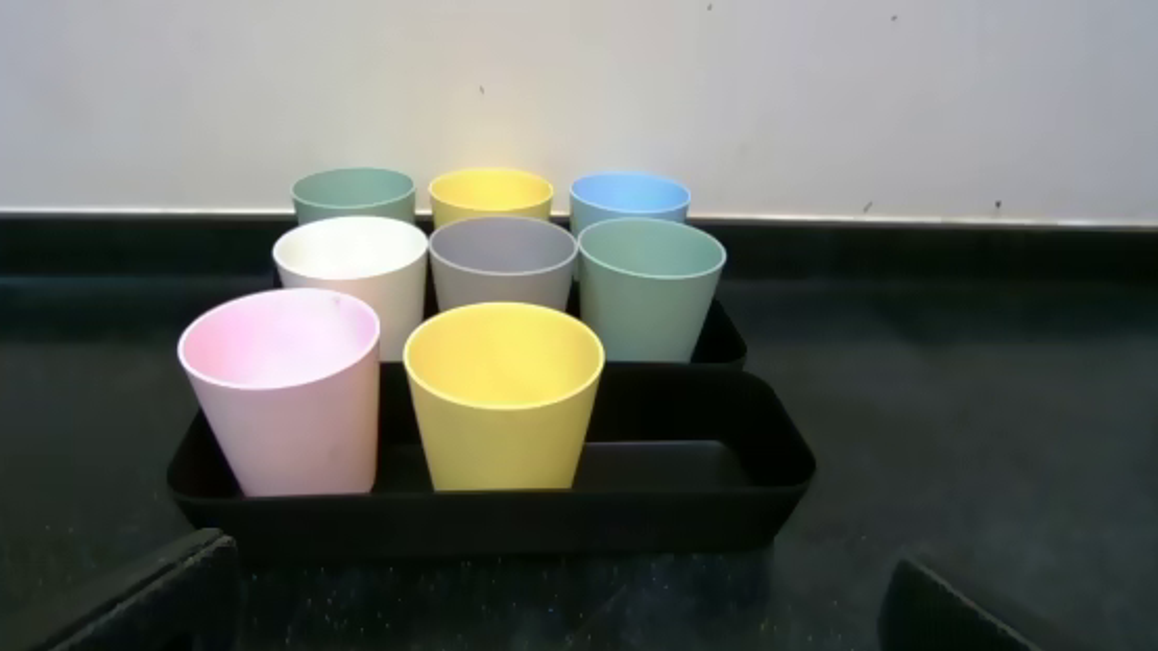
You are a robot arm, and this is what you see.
- Seen from the camera, which is farther off, the black tray @ (750, 447) or the pink cup @ (284, 391)? Use a full sentence.
- For the black tray @ (750, 447) versus the pink cup @ (284, 391), the deeper object is the black tray.
- Is the width of the pink cup @ (284, 391) above 33 millimeters? Write 1 for yes and 0 for no.
- 1
- distance the pink cup @ (284, 391) and the black tray @ (750, 447)
Use a full sentence.
- The pink cup @ (284, 391) and the black tray @ (750, 447) are 219 millimeters apart.
